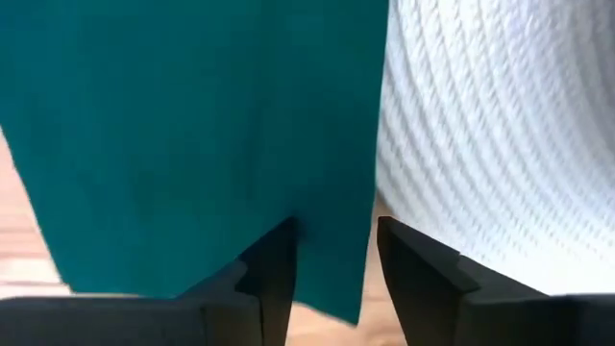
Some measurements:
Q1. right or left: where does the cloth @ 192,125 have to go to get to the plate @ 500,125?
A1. Right

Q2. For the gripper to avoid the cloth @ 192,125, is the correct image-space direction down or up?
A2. Down

